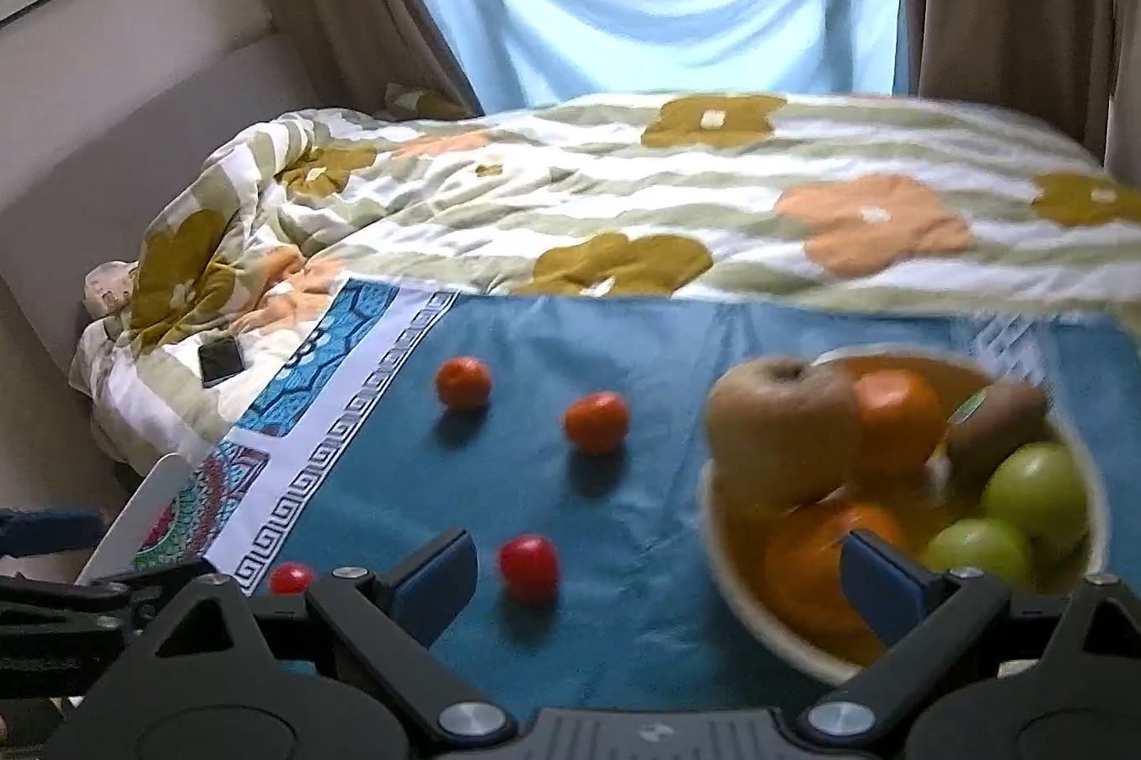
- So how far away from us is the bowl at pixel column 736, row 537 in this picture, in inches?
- Seen from the camera, the bowl at pixel column 736, row 537 lies at a depth of 10.8 inches.
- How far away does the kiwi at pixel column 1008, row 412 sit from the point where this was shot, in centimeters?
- The kiwi at pixel column 1008, row 412 is at a depth of 27.6 centimeters.
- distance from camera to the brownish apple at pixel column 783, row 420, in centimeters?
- The camera is separated from the brownish apple at pixel column 783, row 420 by 25.2 centimeters.
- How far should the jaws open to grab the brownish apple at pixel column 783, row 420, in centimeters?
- To fit around the brownish apple at pixel column 783, row 420, the fingers should spread 6.7 centimeters.
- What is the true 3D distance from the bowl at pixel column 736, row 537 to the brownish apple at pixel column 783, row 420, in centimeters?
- A string stretched from the bowl at pixel column 736, row 537 to the brownish apple at pixel column 783, row 420 would measure 6.1 centimeters.
